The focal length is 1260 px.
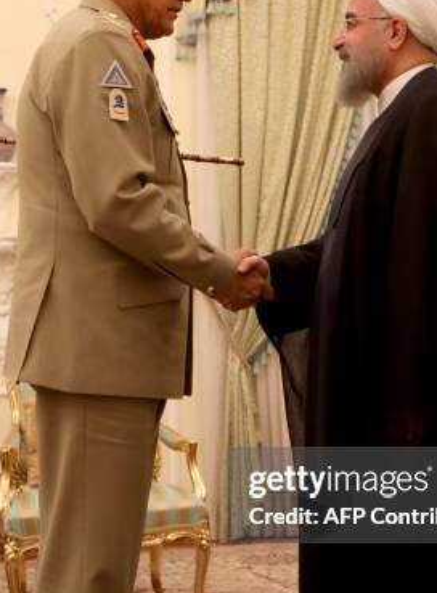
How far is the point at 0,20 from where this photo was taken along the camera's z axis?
6.66 meters

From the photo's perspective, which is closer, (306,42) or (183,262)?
(183,262)

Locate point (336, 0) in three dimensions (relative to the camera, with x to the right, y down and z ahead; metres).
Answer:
(0.66, -1.65, 7.03)

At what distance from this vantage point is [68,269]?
2570 mm

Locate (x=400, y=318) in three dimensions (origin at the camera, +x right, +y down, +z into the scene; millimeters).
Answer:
(374, 46, 2563)

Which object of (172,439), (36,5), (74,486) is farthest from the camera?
(36,5)

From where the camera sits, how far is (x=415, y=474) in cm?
261

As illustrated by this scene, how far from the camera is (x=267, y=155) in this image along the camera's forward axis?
22.7 ft

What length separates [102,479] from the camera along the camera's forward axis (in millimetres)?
2559

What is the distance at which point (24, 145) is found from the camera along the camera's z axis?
2.65 meters

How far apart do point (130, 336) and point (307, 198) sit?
4.47m

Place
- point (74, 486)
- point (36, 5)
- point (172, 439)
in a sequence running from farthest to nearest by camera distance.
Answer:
point (36, 5)
point (172, 439)
point (74, 486)

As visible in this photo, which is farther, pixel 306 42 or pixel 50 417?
pixel 306 42

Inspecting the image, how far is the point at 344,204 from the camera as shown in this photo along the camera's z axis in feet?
9.06

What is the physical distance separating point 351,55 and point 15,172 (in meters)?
3.86

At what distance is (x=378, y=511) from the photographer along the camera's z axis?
266 cm

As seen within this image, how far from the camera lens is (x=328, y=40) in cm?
699

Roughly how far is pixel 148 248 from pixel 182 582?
357 cm

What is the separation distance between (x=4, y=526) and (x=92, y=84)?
2.74 metres

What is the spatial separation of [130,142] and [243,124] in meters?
4.42

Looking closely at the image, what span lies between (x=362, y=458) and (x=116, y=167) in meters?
0.79

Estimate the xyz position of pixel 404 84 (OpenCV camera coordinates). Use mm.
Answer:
(418, -478, 2829)

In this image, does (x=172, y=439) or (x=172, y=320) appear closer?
(x=172, y=320)
